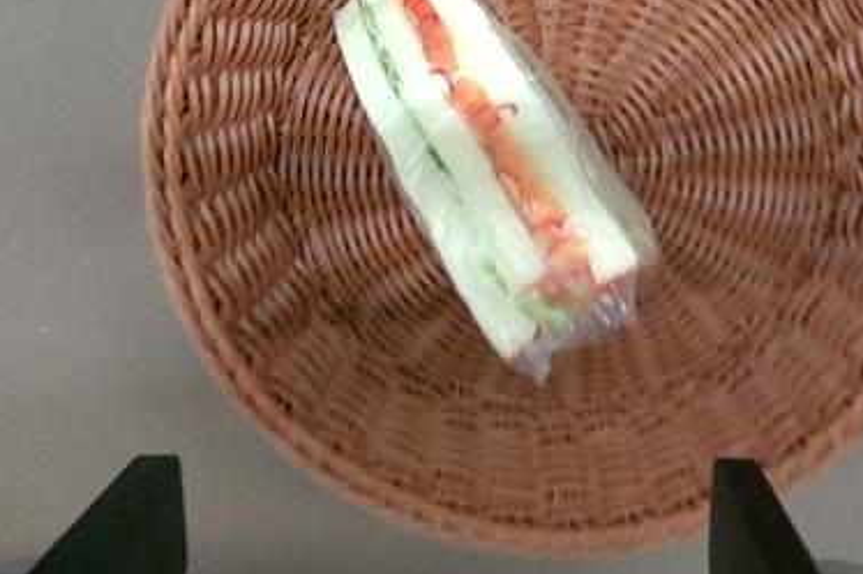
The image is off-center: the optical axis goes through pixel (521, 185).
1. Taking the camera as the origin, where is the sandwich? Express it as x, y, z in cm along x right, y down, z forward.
(-0.7, -0.3, 25.4)
